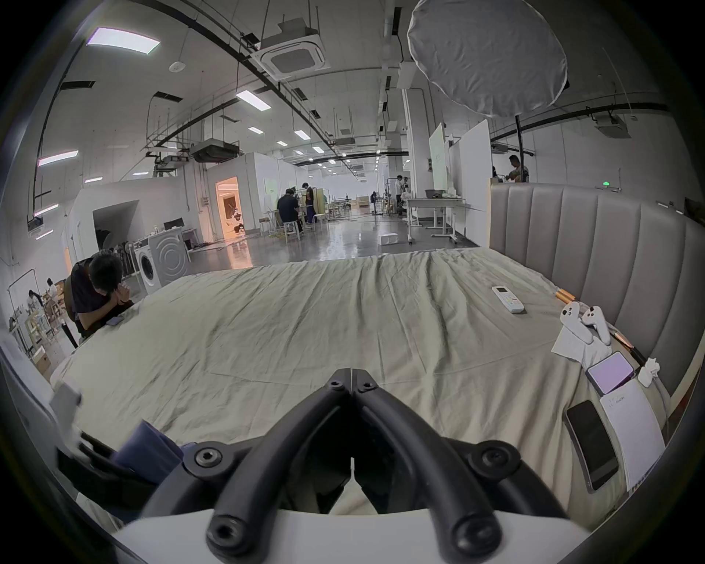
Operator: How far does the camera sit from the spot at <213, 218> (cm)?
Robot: I'd estimate 637.1 centimeters.
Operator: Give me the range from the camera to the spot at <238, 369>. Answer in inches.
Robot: 14.1 inches or so.
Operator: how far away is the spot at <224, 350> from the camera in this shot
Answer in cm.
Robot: That's 41.5 centimeters.
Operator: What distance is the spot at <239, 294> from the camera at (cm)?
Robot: 72.7 centimeters, roughly.
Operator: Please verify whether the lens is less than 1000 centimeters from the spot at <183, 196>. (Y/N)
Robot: Y.
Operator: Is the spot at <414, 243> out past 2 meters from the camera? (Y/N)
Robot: Y.
